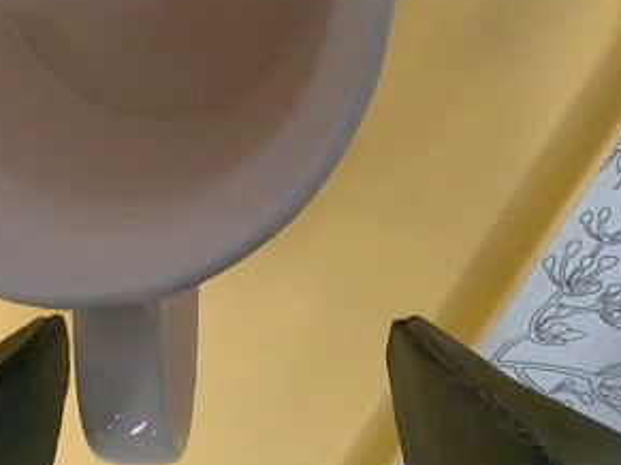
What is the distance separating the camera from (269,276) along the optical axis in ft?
0.67

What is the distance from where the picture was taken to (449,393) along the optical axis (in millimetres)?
111

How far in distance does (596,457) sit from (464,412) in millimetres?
20

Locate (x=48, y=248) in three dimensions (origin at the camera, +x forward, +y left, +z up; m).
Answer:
(0.113, 0.036, -0.002)

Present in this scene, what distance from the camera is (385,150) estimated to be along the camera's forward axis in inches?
7.70

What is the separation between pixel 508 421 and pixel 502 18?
0.11 metres

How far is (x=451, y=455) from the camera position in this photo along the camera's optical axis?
0.361ft

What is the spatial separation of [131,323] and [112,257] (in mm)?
18

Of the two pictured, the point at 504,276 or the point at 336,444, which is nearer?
the point at 504,276

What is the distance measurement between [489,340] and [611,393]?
3.4 cm

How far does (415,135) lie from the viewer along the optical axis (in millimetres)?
194

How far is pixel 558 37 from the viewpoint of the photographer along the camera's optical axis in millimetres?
187

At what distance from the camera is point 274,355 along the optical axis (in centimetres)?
21.2

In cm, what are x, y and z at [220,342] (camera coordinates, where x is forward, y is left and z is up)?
(21.1, 2.3, -2.8)

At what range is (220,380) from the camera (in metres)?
0.21

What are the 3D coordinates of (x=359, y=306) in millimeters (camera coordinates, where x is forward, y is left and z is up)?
(208, -12, -18)

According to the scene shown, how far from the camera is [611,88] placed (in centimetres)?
18.7

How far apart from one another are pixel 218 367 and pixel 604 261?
9.8 centimetres

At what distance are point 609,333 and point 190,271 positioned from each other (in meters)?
0.14

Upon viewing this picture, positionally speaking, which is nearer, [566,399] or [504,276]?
[504,276]
